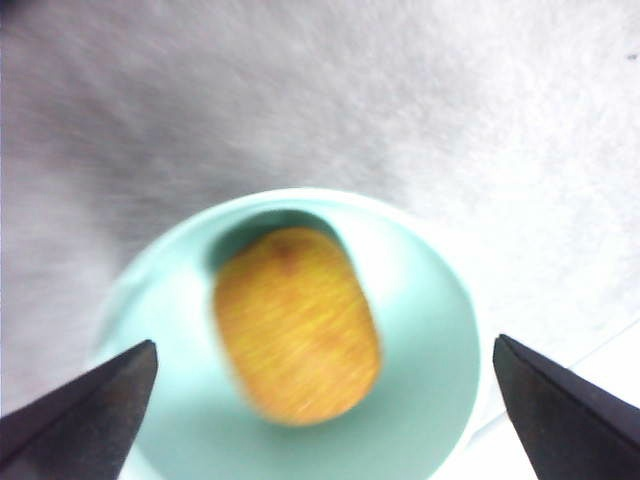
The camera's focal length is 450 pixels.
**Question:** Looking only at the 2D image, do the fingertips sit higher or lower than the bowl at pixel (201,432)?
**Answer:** Higher

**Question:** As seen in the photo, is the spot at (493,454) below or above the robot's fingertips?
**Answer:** Below

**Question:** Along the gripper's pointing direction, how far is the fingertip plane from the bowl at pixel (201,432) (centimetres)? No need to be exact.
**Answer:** 3 cm

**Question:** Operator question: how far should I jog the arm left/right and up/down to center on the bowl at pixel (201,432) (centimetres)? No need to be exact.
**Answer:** Left 5 cm / down 6 cm

